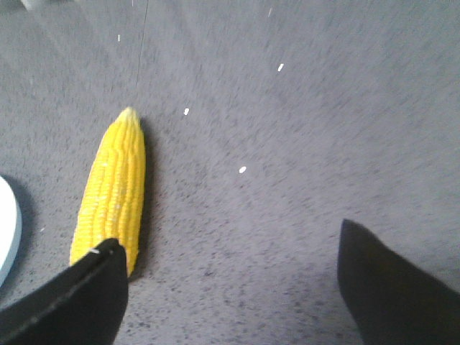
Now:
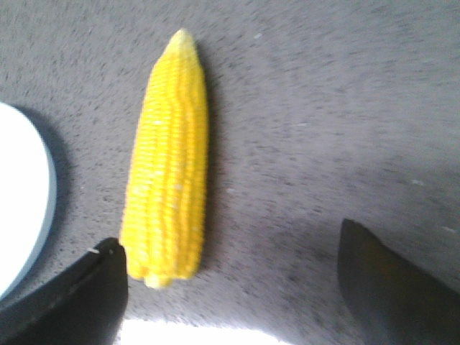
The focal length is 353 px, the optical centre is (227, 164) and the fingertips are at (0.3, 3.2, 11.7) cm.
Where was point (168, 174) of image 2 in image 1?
[110, 198]
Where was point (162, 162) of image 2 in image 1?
[106, 190]
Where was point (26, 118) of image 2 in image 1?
[2, 178]
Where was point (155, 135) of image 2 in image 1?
[102, 173]
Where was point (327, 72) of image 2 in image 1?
[233, 131]
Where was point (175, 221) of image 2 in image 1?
[113, 230]
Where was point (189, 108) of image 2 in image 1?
[130, 155]
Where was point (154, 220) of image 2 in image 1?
[97, 229]
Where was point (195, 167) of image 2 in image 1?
[132, 194]
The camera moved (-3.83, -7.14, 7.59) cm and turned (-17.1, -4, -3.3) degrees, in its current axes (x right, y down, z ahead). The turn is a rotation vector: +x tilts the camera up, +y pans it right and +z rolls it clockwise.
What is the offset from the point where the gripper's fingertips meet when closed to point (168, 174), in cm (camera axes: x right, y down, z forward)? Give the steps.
In image 1: (110, 198)
Lens distortion: small
Corrected for the turn = (110, 198) rotated by (17.1, 4, 3.3) degrees = (136, 86)
Parallax in y = 86 - 174 = -88 px
Pixels from centre = 86 - 164 = -78 px
Depth = (focal length × move down - pixels from centre × move ahead) / parallax = (353 × (-7.14) - (-78) × 7.59) / (-88) = (-2520.42 - (-592.02)) / (-88) = -1928.4 / (-88) = 21.9 cm
Right of the camera = (x - centre x) × depth / focal length = (168 - 227) × 21.9 / 353 = -3.7 cm
Down from the camera = (y - centre y) × depth / focal length = (174 - 164) × 21.9 / 353 = 0.6 cm
From the fingertips = (right, down, depth) - fingertips = (-3.7, 0.6, 21.9) - (0.3, 3.2, 11.7) = (-4.0, -2.6, 10.2) cm
Between the fingers? no
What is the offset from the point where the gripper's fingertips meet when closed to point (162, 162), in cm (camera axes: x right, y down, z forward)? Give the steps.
In image 1: (106, 190)
Lens distortion: small
Corrected for the turn = (106, 190) rotated by (17.1, 4, 3.3) degrees = (132, 77)
Parallax in y = 77 - 162 = -85 px
Pixels from centre = 77 - 164 = -87 px
Depth = (focal length × move down - pixels from centre × move ahead) / parallax = (353 × (-7.14) - (-87) × 7.59) / (-85) = (-2520.42 - (-660.33)) / (-85) = -1860.09 / (-85) = 21.9 cm
Right of the camera = (x - centre x) × depth / focal length = (162 - 227) × 21.9 / 353 = -4.0 cm
Down from the camera = (y - centre y) × depth / focal length = (162 - 164) × 21.9 / 353 = -0.1 cm
From the fingertips = (right, down, depth) - fingertips = (-4.0, -0.1, 21.9) - (0.3, 3.2, 11.7) = (-4.3, -3.3, 10.2) cm
Between the fingers? no
